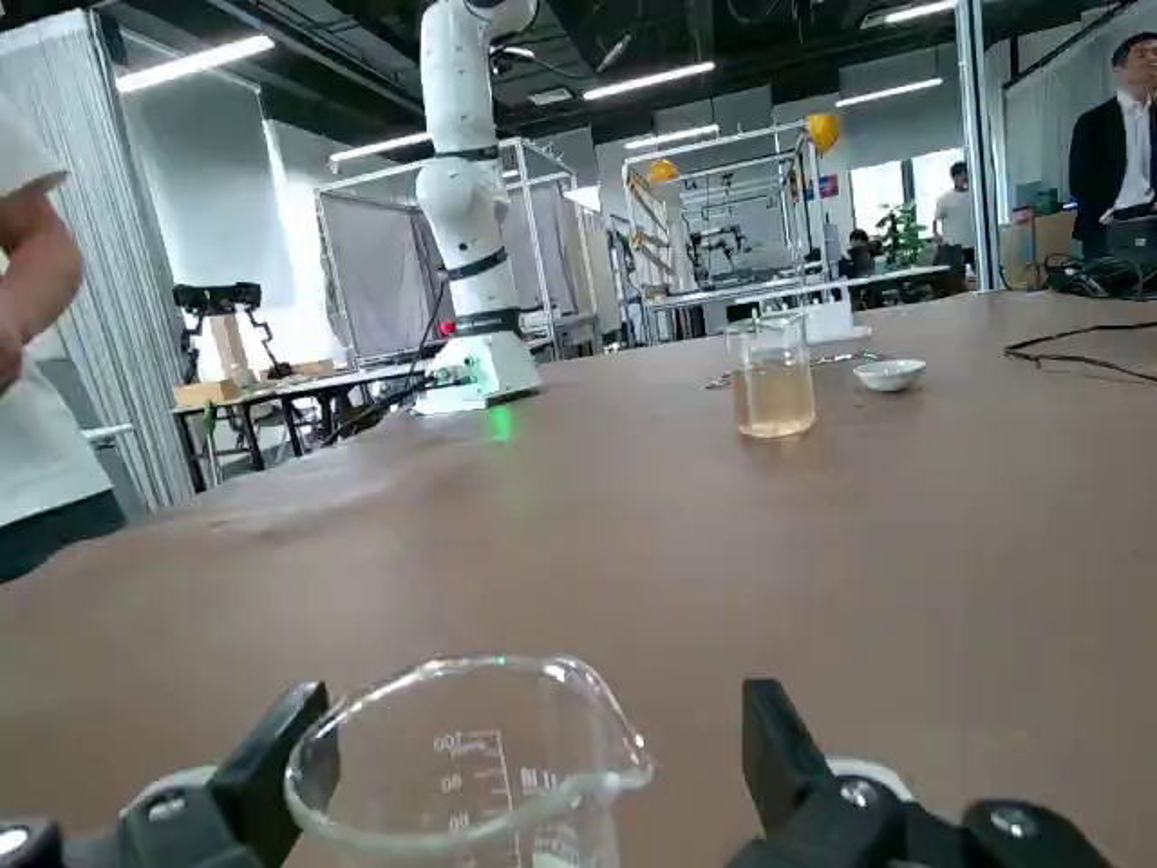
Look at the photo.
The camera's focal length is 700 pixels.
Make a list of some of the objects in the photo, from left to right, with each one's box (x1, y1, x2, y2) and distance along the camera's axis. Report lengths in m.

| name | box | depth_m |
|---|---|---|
| cardboard box | [174, 380, 240, 409] | 3.151 |
| white small dish | [855, 360, 927, 392] | 0.696 |

